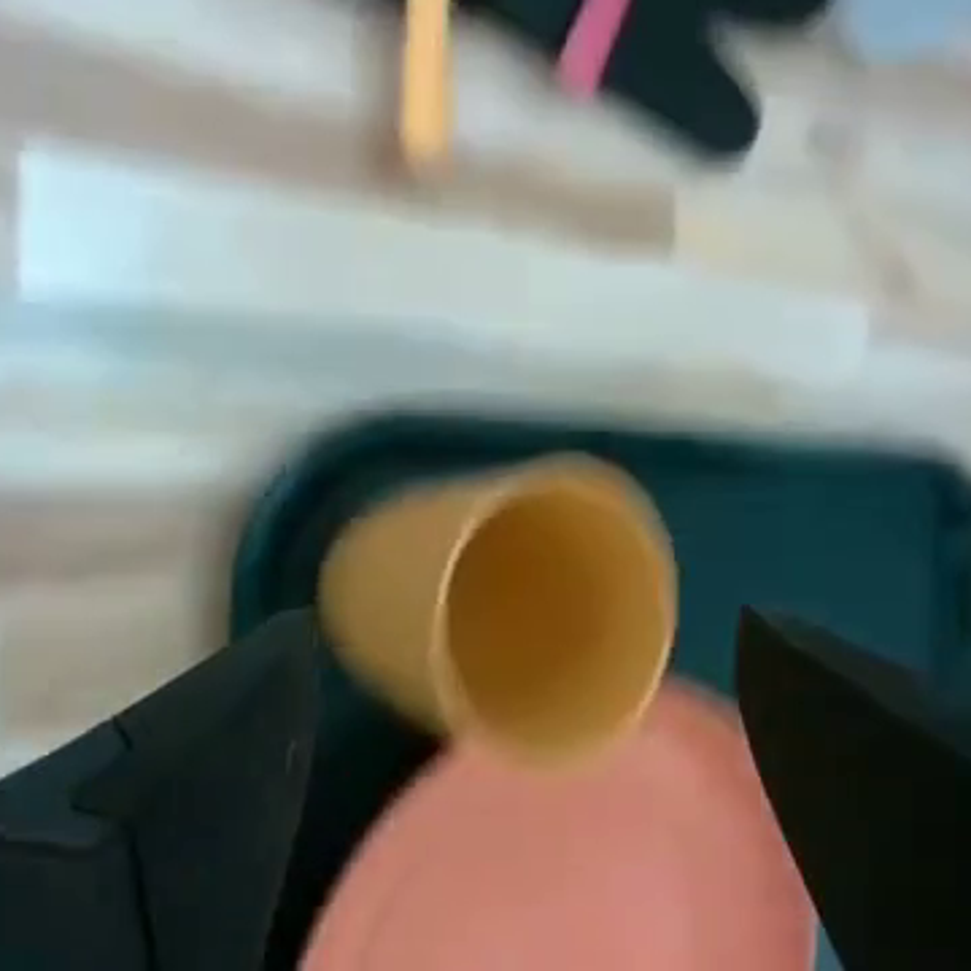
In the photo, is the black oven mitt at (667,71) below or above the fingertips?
above
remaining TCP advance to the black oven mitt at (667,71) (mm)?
320
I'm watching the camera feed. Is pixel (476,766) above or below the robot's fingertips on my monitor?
below
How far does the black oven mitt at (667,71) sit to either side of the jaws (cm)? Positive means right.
8.5
